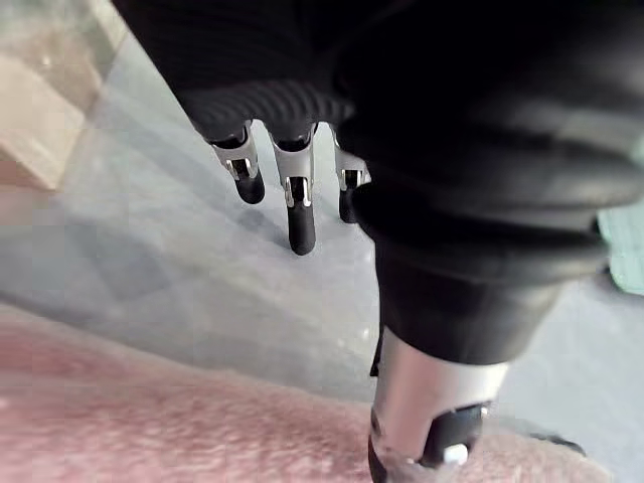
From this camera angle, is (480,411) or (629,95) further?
(480,411)

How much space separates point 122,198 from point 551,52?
0.129 metres

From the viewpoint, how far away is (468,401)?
0.208ft

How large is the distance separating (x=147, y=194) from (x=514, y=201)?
12.1 cm

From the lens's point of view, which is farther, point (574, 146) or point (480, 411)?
point (480, 411)

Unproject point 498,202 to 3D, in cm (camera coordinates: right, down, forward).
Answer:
(2.7, -0.8, 4.7)

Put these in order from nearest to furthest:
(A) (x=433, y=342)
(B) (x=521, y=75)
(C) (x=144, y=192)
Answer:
1. (B) (x=521, y=75)
2. (A) (x=433, y=342)
3. (C) (x=144, y=192)

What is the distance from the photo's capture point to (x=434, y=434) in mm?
67

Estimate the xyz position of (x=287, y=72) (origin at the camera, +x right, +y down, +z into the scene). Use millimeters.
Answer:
(-8, -36, 60)

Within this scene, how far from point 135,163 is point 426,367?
12.5cm

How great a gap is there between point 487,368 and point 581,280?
0.504 ft

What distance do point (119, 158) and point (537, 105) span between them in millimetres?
133

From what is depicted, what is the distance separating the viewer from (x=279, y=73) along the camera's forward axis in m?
0.060

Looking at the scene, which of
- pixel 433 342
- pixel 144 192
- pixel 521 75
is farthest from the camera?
pixel 144 192

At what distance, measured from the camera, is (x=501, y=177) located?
44 mm

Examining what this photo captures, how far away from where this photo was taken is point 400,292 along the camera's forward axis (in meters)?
0.060

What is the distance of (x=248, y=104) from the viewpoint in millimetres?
71

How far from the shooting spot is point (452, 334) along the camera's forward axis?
0.058 meters

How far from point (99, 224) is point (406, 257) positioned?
0.110 meters

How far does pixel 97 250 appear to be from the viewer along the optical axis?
0.105m

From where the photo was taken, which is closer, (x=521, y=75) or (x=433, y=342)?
(x=521, y=75)

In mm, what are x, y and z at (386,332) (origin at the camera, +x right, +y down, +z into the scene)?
(13, 19, 69)

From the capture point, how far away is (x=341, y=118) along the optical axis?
2.68 inches
